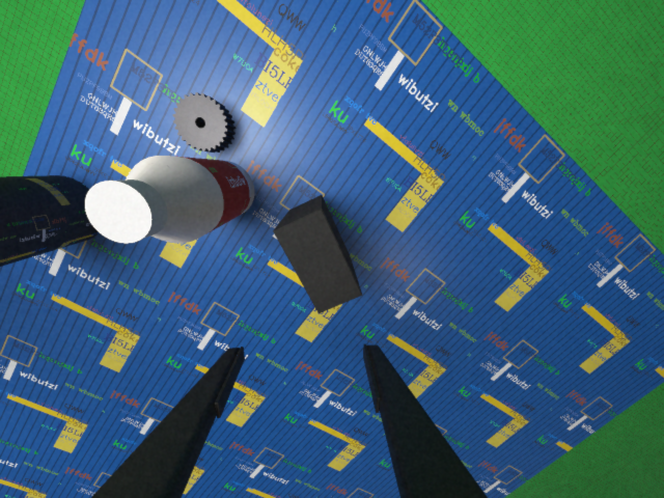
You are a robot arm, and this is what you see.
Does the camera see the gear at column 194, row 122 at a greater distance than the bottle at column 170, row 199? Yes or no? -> Yes
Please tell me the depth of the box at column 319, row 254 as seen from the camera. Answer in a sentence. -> I'd say 17.6 cm.
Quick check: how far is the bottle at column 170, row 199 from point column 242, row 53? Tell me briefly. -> Looks like 16.6 cm.
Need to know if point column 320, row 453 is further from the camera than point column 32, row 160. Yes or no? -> Yes
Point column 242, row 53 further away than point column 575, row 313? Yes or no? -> No
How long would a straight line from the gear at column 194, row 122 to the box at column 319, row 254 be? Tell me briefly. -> ~16.1 cm
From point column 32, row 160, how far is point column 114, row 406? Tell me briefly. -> Estimated: 31.4 cm.
